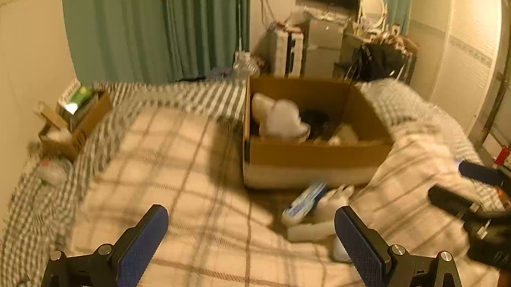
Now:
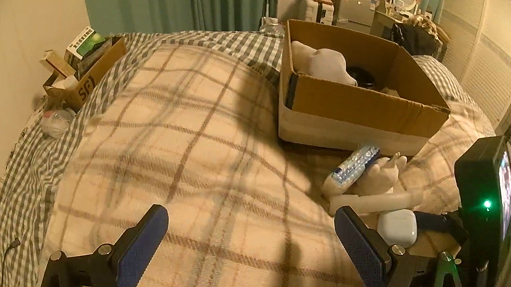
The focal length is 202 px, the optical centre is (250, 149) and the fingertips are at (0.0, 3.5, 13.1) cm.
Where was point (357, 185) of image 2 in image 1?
[311, 214]
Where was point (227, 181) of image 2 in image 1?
[203, 224]
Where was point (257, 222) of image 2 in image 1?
[226, 251]
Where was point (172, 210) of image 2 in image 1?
[165, 245]
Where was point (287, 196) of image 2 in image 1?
[250, 231]
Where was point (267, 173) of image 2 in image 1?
[234, 215]
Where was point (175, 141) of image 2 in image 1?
[163, 196]
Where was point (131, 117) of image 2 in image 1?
[127, 178]
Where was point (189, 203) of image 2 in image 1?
[177, 240]
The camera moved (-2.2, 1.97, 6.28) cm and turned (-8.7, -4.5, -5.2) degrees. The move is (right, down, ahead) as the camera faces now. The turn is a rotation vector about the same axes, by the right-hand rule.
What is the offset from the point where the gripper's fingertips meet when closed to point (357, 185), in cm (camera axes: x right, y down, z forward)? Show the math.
Same point in image 1: (311, 214)
Lens distortion: too large to triangulate
Depth by eye ≈ 19.4 cm
Right of the camera ≈ 11.5 cm
Down from the camera ≈ 3.9 cm
Offset = (right, down, depth) − fingertips = (11.5, 3.9, 19.4) − (0.0, 3.5, 13.1) = (11.5, 0.4, 6.3) cm
Between the fingers? no
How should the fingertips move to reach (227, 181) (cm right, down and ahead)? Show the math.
Same point in image 1: (203, 224)
Lens distortion: too large to triangulate
Depth by eye ≈ 15.6 cm
Right of the camera ≈ -1.9 cm
Down from the camera ≈ 2.6 cm
Offset = (right, down, depth) − fingertips = (-1.9, 2.6, 15.6) − (0.0, 3.5, 13.1) = (-1.9, -0.9, 2.5) cm
Between the fingers? no
